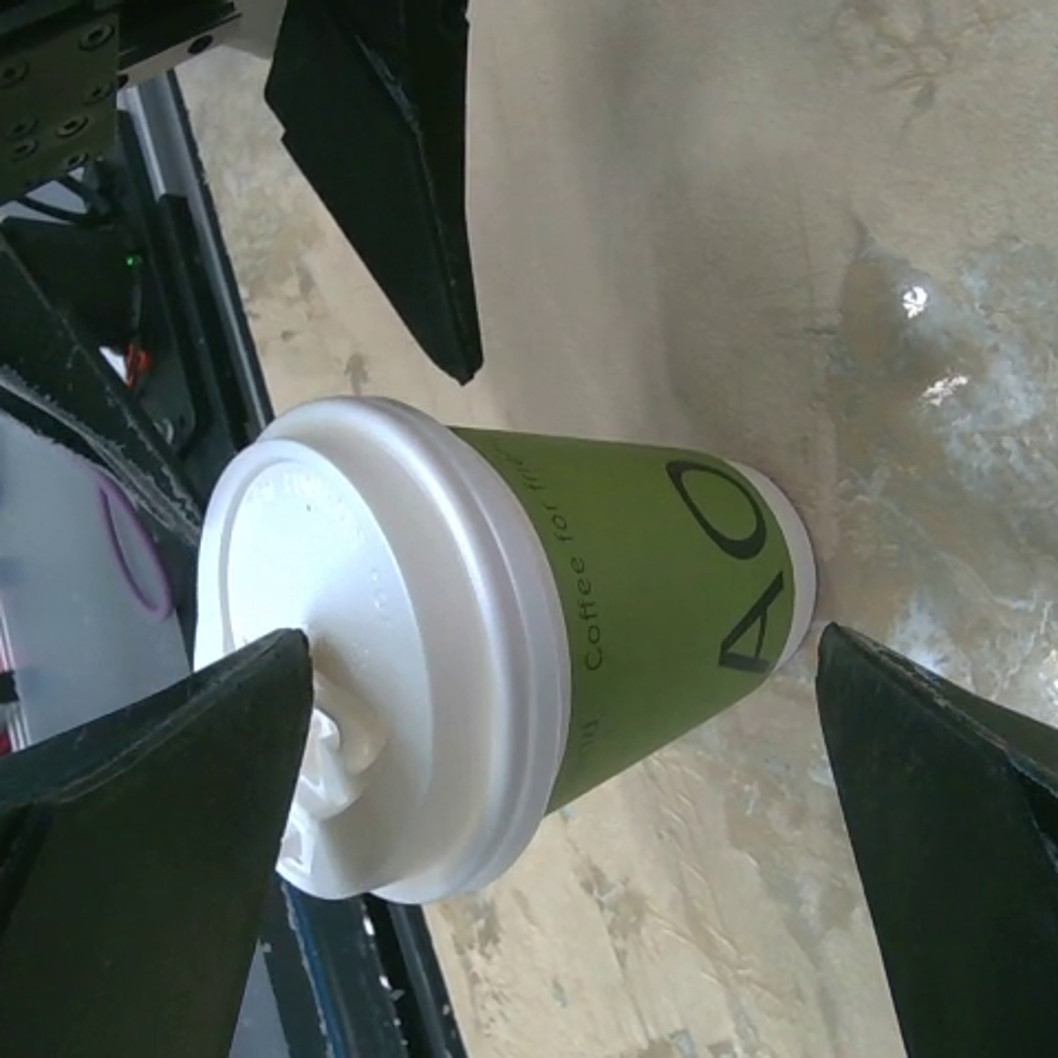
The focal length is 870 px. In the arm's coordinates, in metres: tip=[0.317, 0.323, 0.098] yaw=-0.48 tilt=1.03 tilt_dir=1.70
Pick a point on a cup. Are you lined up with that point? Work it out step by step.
Cup: pixel (527, 607)
Going straight down, the gripper lands at: (564, 646)
Gap right in the picture: about 0.011 m (measured parallel to the ground, though from here the point appears left of the landing spot)
Gap up in the picture: about 0.010 m
Picture right, in the arm's axes = (cos(yaw), sin(yaw)) = (cos(-0.48), sin(-0.48)) = (0.887, -0.462)
Picture up, in the arm's axes = (-sin(yaw), cos(yaw)) = (0.462, 0.887)
Move = gap right * picture right + gap up * picture up = 0.011 * (0.887, -0.462) + 0.010 * (0.462, 0.887) = (0.014, 0.004) m
New position = tip + move = (0.317, 0.323) + (0.014, 0.004) = (0.331, 0.327) m
Distance to move = sqrt(0.014^2 + 0.004^2) = 0.015 m
Lined up (within 0.02 m)? 0.015 < 0.02, so yes
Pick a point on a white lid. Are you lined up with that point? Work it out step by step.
White lid: pixel (362, 530)
Going straight down, the gripper lands at: (564, 646)
Gap right in the picture: about -0.009 m
Gap up in the picture: about 0.021 m
Picture right, in the arm's axes = (cos(yaw), sin(yaw)) = (cos(-0.48), sin(-0.48)) = (0.887, -0.462)
Picture up, in the arm's axes = (-sin(yaw), cos(yaw)) = (0.462, 0.887)
Move = gap right * picture right + gap up * picture up = -0.009 * (0.887, -0.462) + 0.021 * (0.462, 0.887) = (0.002, 0.023) m
New position = tip + move = (0.317, 0.323) + (0.002, 0.023) = (0.319, 0.346) m
Distance to move = sqrt(0.002^2 + 0.023^2) = 0.023 m
Lined up (within 0.02 m)? 0.023 >= 0.02, so no
